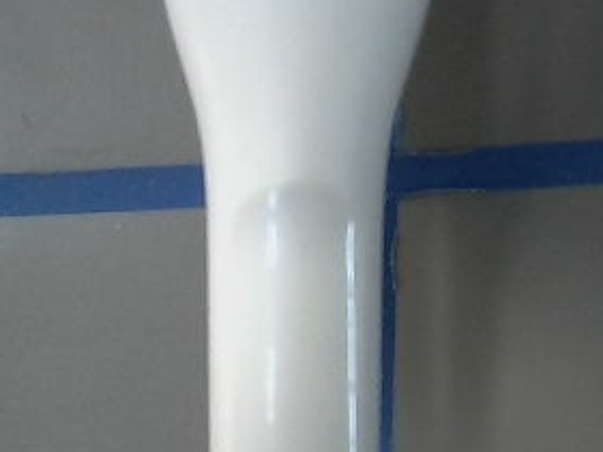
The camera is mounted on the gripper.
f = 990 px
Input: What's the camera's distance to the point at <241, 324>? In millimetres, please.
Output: 135 mm
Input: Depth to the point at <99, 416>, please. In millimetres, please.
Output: 225 mm
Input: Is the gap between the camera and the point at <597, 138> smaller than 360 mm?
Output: yes
